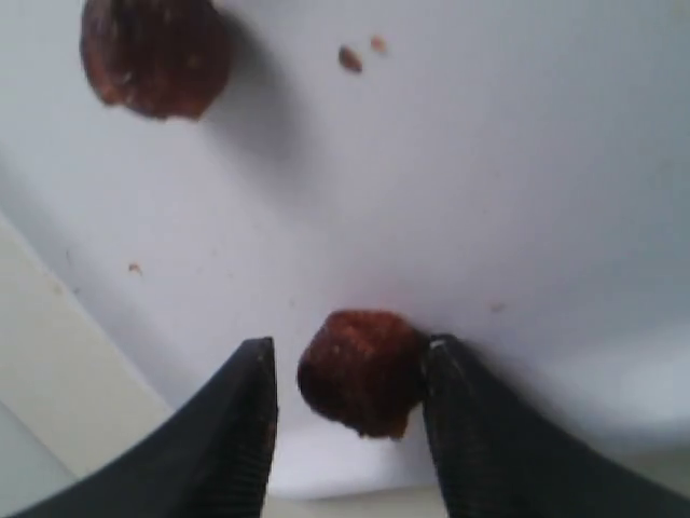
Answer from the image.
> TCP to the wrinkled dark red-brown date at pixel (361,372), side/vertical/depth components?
That's 0.1 inches right, 0.1 inches up and 0.0 inches back.
